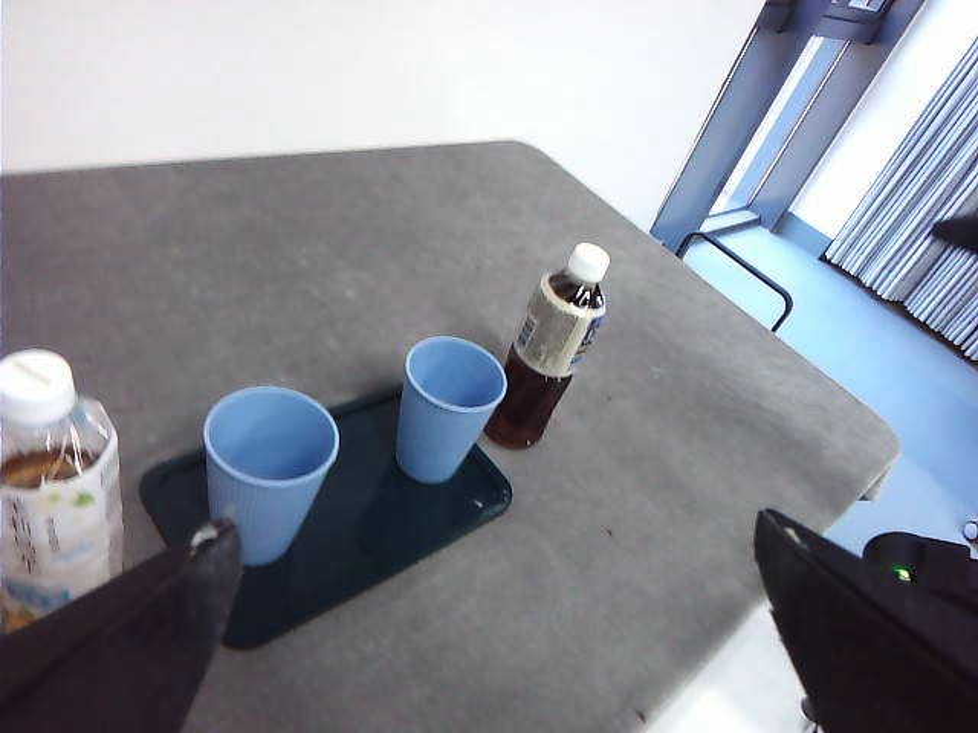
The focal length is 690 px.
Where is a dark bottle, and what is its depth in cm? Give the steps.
Pixel: (553, 347)
Opposite edges: (518, 331), (579, 360)
Size in the image = √((579 − 518)² + (360 − 331)²) = 68 px
Real size ≈ 5.7 cm
Depth = focal length × real size ÷ size in the image = 690 × 5.7 ÷ 68 = 57.8 cm
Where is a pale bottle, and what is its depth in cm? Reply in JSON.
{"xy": [54, 487], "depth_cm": 31.6}
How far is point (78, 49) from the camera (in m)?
0.684
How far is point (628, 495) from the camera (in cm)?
68.5
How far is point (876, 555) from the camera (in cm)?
57.2
